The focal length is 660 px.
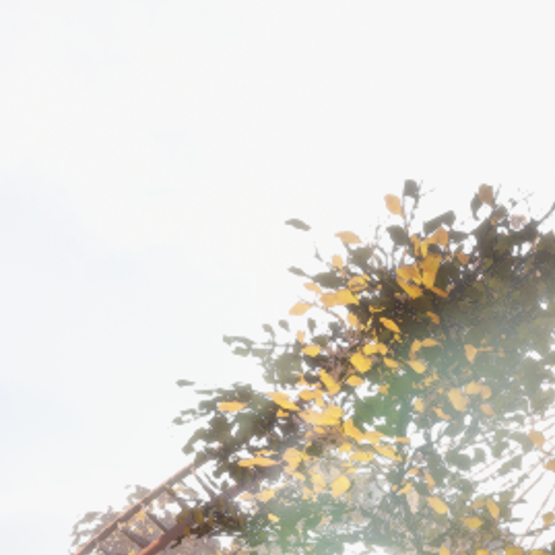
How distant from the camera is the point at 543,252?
609 cm

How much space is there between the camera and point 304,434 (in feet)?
19.1

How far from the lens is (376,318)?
5.90 m

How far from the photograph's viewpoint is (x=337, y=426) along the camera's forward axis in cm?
561

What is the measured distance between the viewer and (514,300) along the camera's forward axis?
20.0 ft

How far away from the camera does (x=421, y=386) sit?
19.1 feet

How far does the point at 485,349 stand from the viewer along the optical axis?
5.58m

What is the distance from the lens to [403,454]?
18.3 ft

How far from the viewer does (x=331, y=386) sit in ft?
18.5

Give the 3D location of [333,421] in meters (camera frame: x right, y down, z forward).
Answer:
(0.47, 1.25, 5.41)
